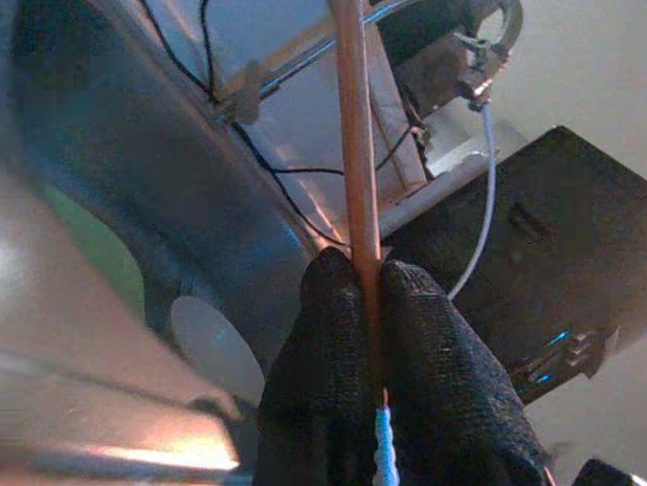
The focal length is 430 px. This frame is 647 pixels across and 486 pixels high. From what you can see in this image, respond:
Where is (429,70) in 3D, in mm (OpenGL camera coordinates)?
(156, 253, -614)

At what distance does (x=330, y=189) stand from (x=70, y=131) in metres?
0.41

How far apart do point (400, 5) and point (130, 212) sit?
0.39 metres

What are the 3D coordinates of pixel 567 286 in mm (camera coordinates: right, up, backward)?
(330, -59, -562)

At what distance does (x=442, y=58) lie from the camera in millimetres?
606

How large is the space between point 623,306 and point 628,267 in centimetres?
5.1

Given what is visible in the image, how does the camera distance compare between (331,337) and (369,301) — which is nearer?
(331,337)

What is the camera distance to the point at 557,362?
62.4cm

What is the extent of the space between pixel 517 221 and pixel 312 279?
23.99 inches

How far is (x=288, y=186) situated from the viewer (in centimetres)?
70.6

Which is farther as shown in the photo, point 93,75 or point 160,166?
point 160,166

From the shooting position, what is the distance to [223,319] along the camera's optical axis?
56.3 cm

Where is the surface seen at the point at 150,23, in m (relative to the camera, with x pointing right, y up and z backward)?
(-0.182, 0.230, -0.441)

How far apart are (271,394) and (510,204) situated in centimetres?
64.4

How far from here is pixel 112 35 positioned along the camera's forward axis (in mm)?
367

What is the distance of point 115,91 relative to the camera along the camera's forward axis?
40.4 cm

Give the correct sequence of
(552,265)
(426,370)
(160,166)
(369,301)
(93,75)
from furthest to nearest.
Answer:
1. (552,265)
2. (160,166)
3. (93,75)
4. (369,301)
5. (426,370)

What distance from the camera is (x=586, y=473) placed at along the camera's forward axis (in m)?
0.18

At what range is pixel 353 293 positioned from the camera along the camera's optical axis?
79mm

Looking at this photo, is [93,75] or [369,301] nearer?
[369,301]

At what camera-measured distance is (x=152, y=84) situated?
41.7cm

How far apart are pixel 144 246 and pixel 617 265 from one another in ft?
2.00

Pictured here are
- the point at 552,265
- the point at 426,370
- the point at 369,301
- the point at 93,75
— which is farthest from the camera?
the point at 552,265
